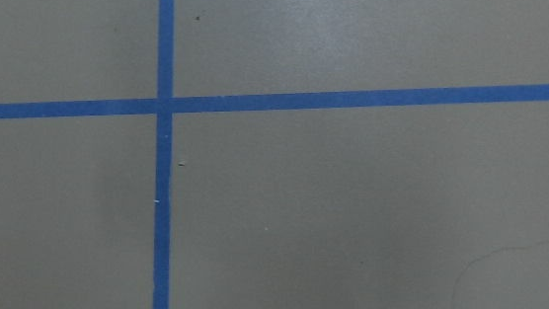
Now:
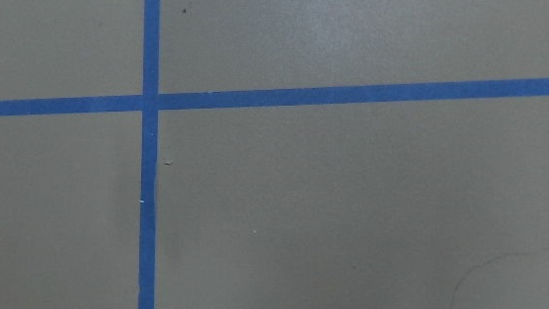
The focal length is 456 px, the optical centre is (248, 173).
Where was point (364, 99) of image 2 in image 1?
[370, 103]
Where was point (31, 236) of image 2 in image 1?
[46, 235]
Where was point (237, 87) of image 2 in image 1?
[249, 91]
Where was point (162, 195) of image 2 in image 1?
[176, 195]
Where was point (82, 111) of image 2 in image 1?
[97, 113]
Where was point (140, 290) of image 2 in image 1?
[155, 287]
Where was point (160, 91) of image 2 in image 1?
[174, 95]
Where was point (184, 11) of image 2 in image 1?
[197, 18]
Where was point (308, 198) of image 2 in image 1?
[318, 198]
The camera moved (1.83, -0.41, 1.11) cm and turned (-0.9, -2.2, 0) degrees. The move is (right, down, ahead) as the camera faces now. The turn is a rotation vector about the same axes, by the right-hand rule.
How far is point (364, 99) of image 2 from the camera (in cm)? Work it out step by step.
Match in image 1: (370, 103)
Lens distortion: small
Corrected for the turn = (370, 103) rotated by (0.9, 2.2, 0) degrees = (389, 95)
Parallax in x = 389 - 364 = 25 px
Pixels from centre = 389 - 248 = 141 px
Depth = (focal length * move right - pixels from centre * move ahead) / parallax = (456 * 1.83 - 141 * 1.11) / 25 = (834.48 - 156.51) / 25 = 677.97 / 25 = 27.1 cm
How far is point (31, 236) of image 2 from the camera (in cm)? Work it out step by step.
Match in image 1: (46, 235)
Lens distortion: small
Corrected for the turn = (46, 235) rotated by (0.9, 2.2, 0) degrees = (67, 227)
Parallax in x = 67 - 31 = 36 px
Pixels from centre = 67 - 248 = -181 px
Depth = (focal length * move right - pixels from centre * move ahead) / parallax = (456 * 1.83 - (-181) * 1.11) / 36 = (834.48 - (-200.91)) / 36 = 1035.39 / 36 = 28.8 cm
